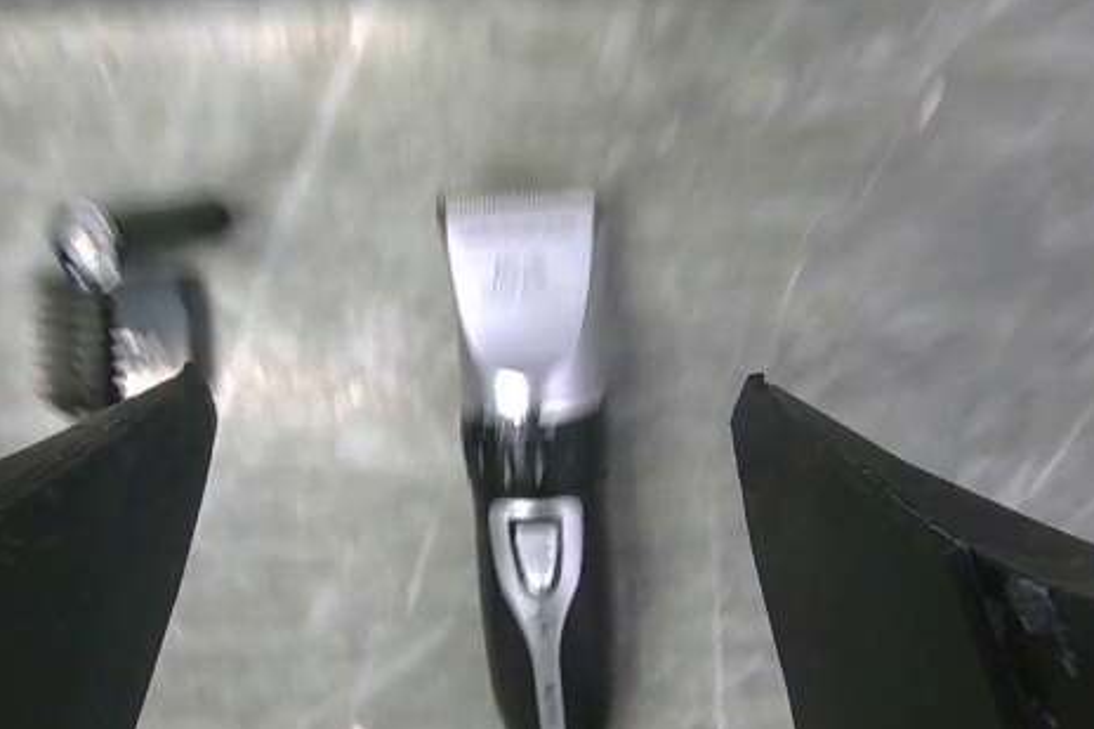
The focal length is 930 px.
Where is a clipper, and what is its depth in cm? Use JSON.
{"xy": [524, 248], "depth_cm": 24.2}
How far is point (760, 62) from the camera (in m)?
0.255
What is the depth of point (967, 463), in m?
0.268
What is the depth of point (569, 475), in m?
0.240
